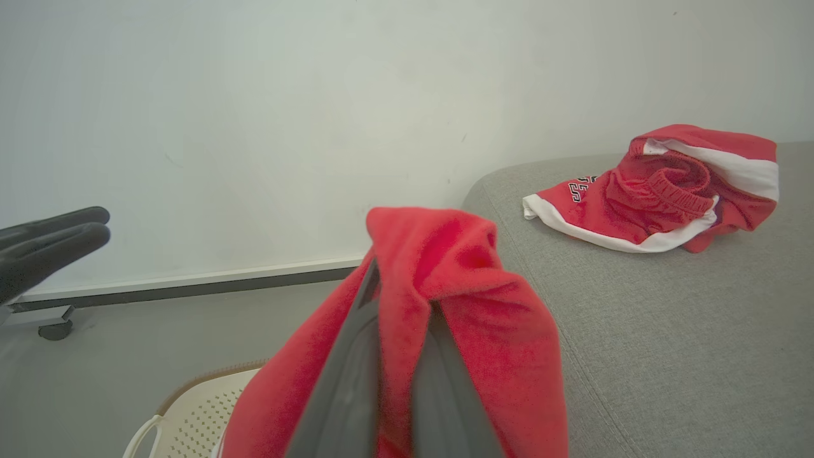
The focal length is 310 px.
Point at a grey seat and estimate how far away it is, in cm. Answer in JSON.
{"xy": [685, 325], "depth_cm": 26.6}
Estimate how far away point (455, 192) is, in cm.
71.6
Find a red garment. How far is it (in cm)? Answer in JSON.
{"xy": [690, 188], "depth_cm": 30.5}
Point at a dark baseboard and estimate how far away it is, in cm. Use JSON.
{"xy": [309, 277], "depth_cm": 82.8}
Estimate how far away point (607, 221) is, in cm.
35.9
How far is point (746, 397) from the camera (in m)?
0.216
